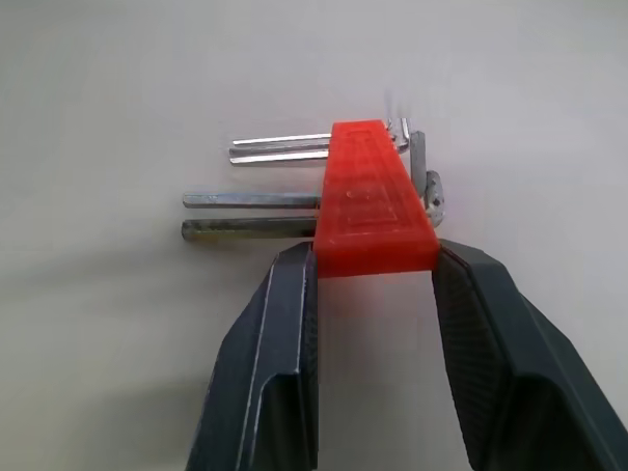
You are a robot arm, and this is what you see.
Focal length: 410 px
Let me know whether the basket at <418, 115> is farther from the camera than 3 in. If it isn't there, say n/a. n/a
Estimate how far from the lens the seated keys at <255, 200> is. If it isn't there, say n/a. 4.8 in
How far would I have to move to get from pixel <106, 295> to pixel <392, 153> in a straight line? 3.5 in
